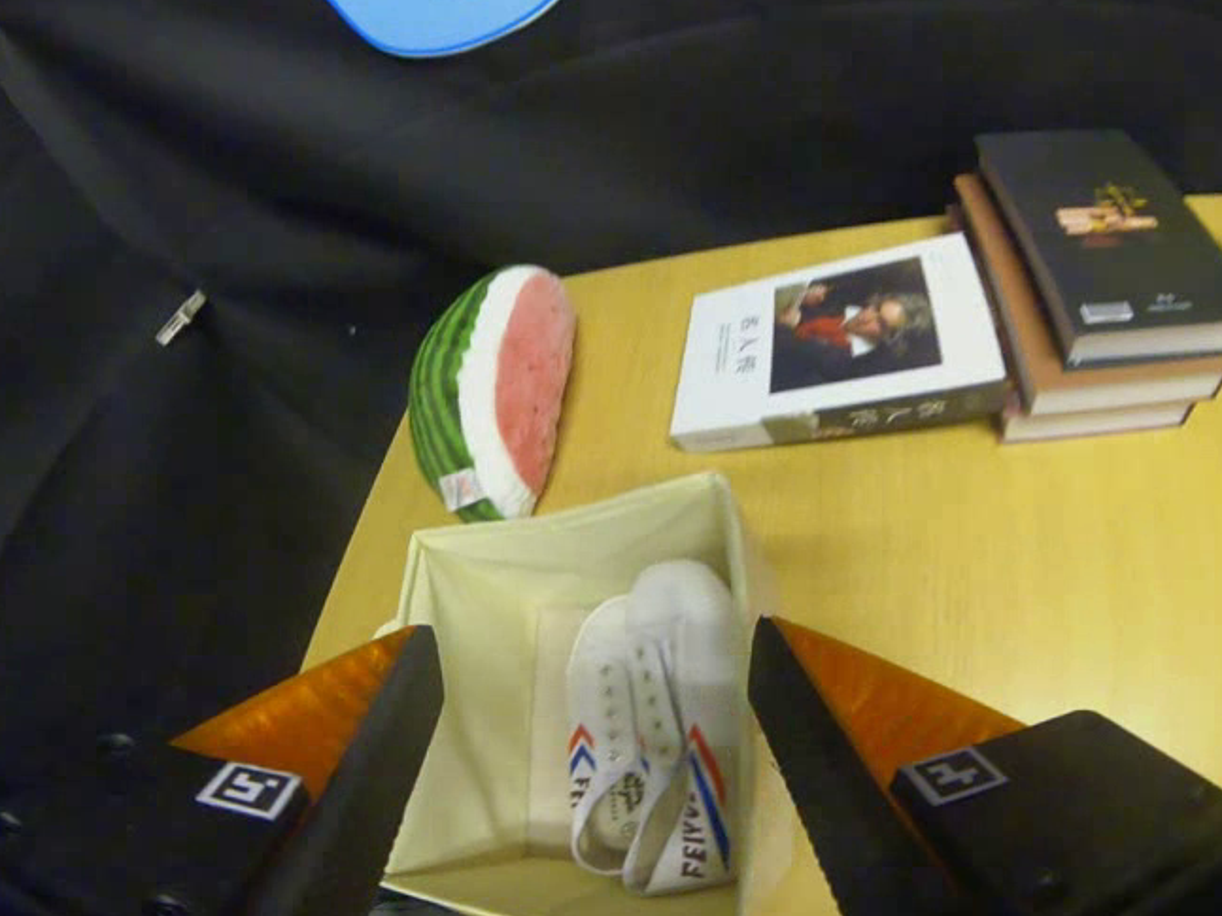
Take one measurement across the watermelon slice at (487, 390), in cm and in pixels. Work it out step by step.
Physical size ≈ 14.8 cm
Edge pixels: (413, 377), (560, 404)
Size in pixels = √((560 - 413)² + (404 - 377)²) = 149 px
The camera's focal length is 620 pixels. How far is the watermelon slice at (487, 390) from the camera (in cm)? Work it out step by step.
Distance = focal length · physical size / size in pixels = 620 · 14.8 / 149 = 61.6 cm
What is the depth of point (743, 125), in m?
0.674
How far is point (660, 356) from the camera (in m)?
0.672
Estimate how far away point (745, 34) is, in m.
0.571
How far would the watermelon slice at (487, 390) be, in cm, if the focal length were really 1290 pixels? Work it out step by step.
Distance = focal length · physical size / size in pixels = 1290 · 14.8 / 149 = 128.1 cm
